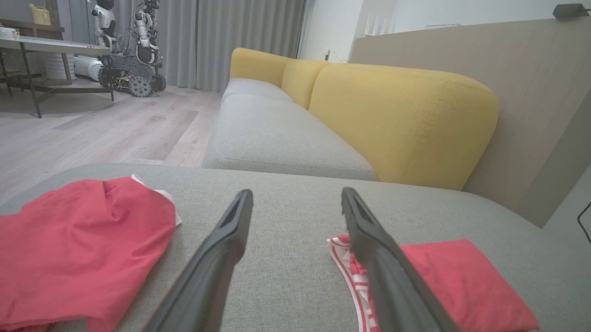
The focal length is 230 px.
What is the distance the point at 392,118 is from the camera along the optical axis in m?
0.79

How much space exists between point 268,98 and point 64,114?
1.44 meters

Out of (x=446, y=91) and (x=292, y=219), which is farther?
(x=446, y=91)

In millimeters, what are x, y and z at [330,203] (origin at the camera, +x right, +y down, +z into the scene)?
(64, 50, 411)

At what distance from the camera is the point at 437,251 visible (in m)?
0.28

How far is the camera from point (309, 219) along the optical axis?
1.165ft

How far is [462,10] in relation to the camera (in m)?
1.13

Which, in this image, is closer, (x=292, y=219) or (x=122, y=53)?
(x=292, y=219)

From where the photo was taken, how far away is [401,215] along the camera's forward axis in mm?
417

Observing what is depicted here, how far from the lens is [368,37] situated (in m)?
1.57

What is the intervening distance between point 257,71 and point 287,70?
42.4 cm

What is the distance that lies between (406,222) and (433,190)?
0.29 metres

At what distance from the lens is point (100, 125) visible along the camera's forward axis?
4.778ft

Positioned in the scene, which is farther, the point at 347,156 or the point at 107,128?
the point at 107,128

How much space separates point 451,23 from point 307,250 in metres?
1.54

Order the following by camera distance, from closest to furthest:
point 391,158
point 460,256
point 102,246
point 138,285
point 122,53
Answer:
point 138,285 → point 102,246 → point 460,256 → point 391,158 → point 122,53

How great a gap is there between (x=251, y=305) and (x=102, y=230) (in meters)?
0.17

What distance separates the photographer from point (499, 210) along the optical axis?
0.57m

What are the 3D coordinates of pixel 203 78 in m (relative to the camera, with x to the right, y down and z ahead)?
(-1.357, -1.436, 3.284)

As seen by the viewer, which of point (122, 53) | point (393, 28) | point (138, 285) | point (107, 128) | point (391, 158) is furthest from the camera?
point (122, 53)

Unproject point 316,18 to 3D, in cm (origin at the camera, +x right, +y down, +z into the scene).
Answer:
(23.8, -186.1, 262.1)

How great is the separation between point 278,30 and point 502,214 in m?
3.54

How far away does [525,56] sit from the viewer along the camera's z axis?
0.67 m
